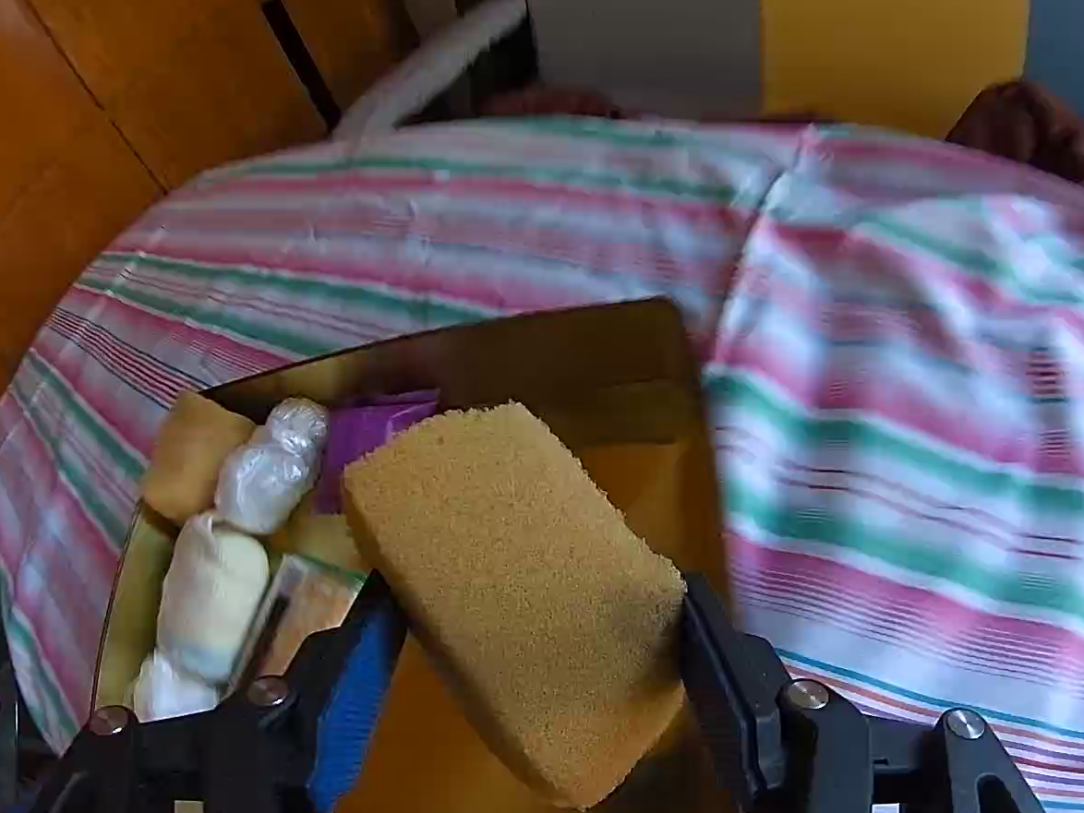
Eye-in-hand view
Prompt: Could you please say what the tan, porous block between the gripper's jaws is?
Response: A sponge

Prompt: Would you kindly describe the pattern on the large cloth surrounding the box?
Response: The cloth has stripes in pink, green and white.

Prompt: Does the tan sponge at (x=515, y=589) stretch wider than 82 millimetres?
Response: No.

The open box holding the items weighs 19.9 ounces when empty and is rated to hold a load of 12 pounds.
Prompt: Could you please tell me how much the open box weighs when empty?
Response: The open box weighs 19.9 ounces when empty.

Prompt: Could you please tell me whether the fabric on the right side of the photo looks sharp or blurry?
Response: The fabric on the right side looks blurry.

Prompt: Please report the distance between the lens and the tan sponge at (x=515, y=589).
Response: ~105 millimetres.

